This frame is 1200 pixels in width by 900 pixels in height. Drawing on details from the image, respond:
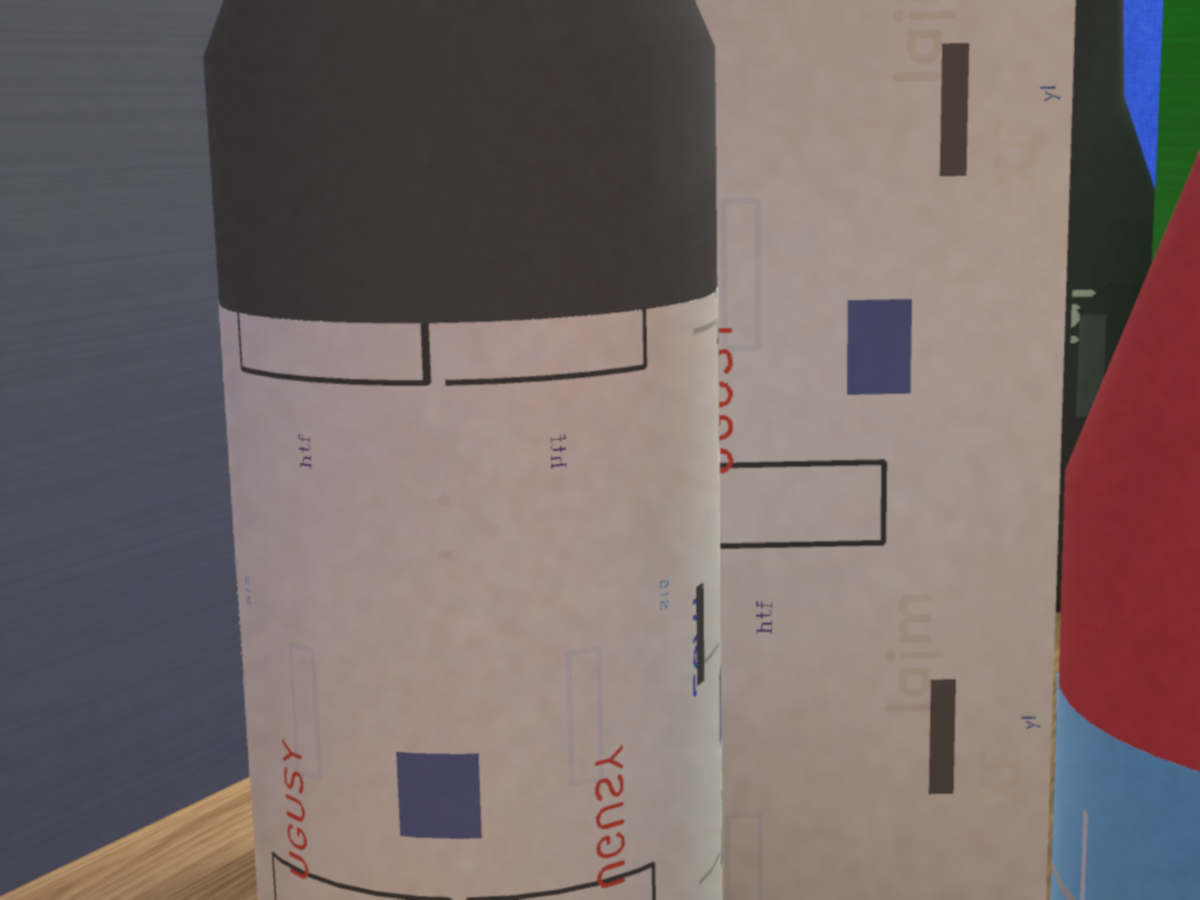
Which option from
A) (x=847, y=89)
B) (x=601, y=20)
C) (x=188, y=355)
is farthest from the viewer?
(x=188, y=355)

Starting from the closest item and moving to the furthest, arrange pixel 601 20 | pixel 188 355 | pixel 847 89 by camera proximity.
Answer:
pixel 601 20 < pixel 847 89 < pixel 188 355

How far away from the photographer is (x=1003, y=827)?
36.8cm

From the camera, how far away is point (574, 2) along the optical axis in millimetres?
224

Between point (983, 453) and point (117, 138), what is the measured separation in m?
0.450

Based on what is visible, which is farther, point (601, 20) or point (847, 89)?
point (847, 89)

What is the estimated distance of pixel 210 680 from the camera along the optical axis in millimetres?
758

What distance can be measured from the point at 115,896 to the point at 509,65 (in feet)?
0.835

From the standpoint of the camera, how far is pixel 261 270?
0.235m

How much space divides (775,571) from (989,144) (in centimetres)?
9.7

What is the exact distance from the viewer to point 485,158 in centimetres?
22.1

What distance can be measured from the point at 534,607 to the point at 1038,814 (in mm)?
178

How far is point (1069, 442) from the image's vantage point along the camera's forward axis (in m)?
0.585

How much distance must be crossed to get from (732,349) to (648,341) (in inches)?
4.44

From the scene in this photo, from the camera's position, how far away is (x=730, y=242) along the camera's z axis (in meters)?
0.343

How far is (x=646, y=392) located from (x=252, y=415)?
0.056 m

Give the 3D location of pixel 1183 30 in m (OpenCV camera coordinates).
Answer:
(0.120, -0.086, 0.350)

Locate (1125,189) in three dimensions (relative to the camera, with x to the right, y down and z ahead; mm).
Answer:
(177, -88, 572)

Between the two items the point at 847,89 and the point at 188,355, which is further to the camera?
the point at 188,355

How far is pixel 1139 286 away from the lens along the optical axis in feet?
1.898

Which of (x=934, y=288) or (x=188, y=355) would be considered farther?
(x=188, y=355)

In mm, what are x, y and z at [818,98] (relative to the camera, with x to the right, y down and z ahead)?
(43, -70, 338)

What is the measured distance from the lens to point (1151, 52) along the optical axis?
297.5 cm
